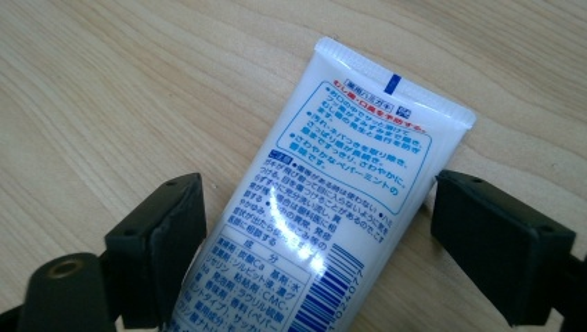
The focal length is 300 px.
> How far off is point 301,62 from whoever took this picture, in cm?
11.9 cm.
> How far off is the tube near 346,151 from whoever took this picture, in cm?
10.1 cm.
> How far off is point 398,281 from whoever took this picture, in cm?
9.9 cm.
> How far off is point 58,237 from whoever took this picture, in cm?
10.8 cm.
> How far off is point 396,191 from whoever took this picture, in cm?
9.8 cm.
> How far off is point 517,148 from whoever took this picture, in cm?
10.7 cm.
